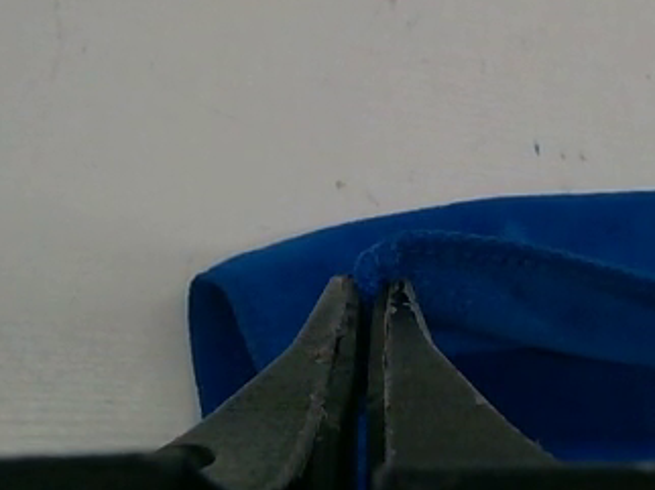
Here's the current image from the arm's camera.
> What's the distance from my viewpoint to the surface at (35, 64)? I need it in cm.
27.3
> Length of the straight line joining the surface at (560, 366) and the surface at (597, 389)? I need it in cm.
1.4
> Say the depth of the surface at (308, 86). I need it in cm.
28.5
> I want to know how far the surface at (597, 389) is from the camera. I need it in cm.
25.0
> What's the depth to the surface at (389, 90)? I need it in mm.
289
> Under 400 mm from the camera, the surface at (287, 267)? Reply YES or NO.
YES.
